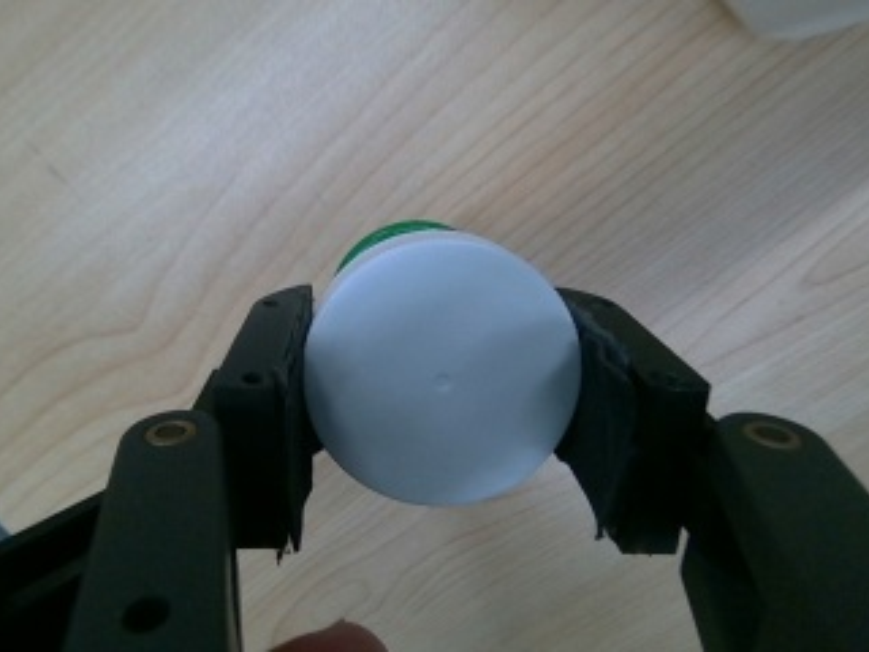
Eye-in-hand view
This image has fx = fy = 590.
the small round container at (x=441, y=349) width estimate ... 4.2 centimeters
